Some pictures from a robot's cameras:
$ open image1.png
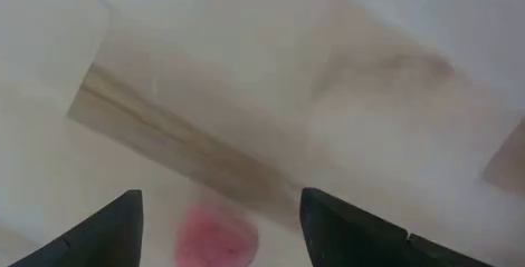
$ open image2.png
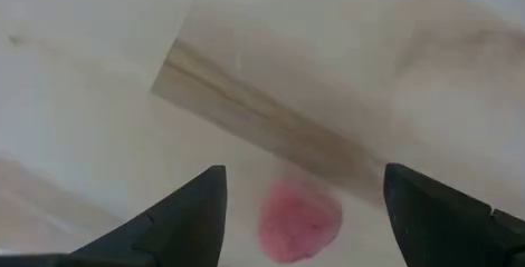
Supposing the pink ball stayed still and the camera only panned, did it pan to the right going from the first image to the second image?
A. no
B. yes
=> A
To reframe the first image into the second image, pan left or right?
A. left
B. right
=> A
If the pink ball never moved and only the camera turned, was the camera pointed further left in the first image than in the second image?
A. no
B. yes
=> A
